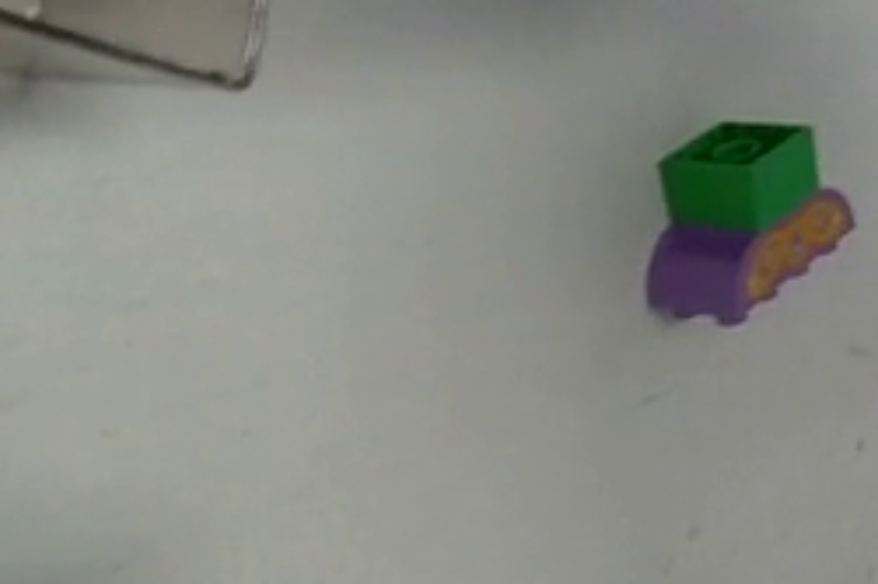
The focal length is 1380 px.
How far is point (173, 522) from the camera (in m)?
0.30
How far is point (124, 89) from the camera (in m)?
0.27
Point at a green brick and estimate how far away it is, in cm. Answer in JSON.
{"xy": [739, 176], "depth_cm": 37.3}
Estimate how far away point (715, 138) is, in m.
0.40
